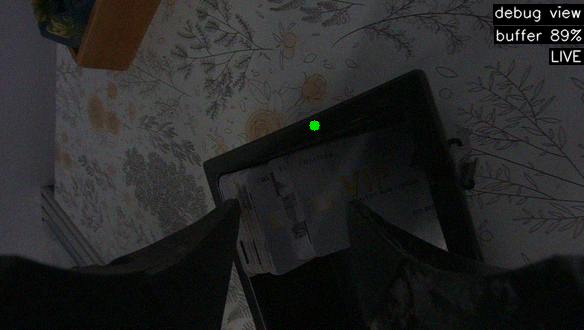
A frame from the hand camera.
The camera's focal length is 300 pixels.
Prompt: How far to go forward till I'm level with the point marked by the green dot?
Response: 21 millimeters.

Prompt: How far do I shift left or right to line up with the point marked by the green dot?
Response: Right by 9 millimeters.

